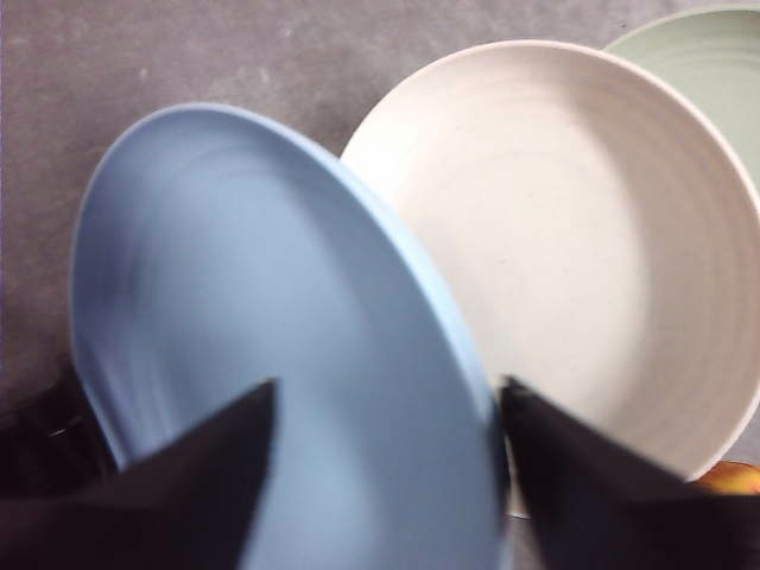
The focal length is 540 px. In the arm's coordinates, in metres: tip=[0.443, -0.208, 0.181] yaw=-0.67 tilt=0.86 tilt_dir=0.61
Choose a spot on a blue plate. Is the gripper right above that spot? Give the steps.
Blue plate: at (274, 344)
Spot straight below the gripper: (358, 419)
Gap right in the image ≈ -0.024 m
Gap up in the image ≈ 0.027 m
Image right, in the arm's axes = (cos(yaw), sin(yaw)) = (cos(-0.67), sin(-0.67)) = (0.784, -0.621)
Image up, in the arm's axes = (-sin(yaw), cos(yaw)) = (0.621, 0.784)
Move = gap right × image right + gap up × image up = -0.024 × (0.784, -0.621) + 0.027 × (0.621, 0.784) = (-0.002, 0.036) m
Goal = tip + move = (0.443, -0.208) + (-0.002, 0.036) = (0.441, -0.172) m
Length of the move = √((-0.002)² + 0.036²) = 0.036 m
Lined up (within 0.02 m)? 0.036 ≥ 0.02, so no
